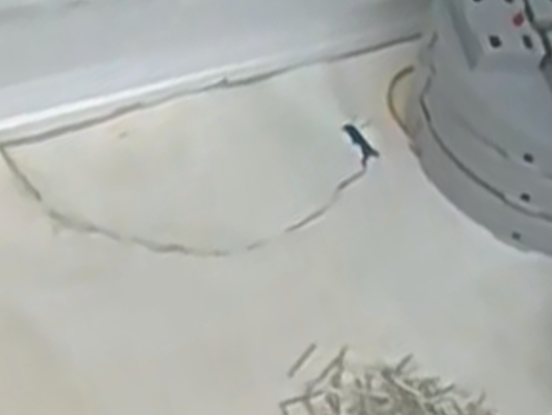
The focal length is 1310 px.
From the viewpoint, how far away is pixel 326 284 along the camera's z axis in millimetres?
415

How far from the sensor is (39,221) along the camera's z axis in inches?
15.84

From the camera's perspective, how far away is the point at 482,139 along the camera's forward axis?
42.6 centimetres

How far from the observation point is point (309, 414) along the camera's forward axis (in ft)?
1.253

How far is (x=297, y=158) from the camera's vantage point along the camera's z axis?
17.61 inches

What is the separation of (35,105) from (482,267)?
6.01 inches

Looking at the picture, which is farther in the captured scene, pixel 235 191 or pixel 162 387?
pixel 235 191

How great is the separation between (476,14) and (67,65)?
0.132 metres

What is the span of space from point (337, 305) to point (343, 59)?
0.106m

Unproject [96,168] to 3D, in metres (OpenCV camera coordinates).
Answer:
(-0.059, -0.013, 0.426)

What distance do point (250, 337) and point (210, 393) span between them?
0.024m

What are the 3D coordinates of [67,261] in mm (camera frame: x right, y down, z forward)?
(-63, 17, 397)

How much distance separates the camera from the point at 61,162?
0.426 meters

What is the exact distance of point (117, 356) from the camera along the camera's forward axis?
14.90 inches

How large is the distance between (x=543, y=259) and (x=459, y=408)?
0.237ft

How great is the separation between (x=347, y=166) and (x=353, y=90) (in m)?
0.036

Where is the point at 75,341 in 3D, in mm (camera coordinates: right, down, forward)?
(-58, 39, 377)

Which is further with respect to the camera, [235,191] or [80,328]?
[235,191]

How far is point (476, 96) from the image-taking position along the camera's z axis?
1.395 ft

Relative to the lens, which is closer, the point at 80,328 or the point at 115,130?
the point at 80,328

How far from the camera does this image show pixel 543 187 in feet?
1.395
